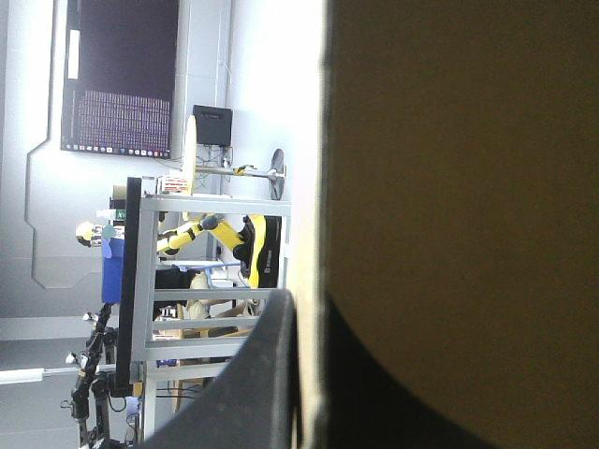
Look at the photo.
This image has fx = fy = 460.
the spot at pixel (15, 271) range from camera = 5.8m
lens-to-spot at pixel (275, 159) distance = 4.8m
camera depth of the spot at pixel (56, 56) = 5.9m
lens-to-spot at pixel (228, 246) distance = 4.6m
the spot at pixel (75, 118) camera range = 6.0m
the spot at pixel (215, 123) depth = 6.6m
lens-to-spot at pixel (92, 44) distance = 6.0m
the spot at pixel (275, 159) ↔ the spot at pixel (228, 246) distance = 1.0m
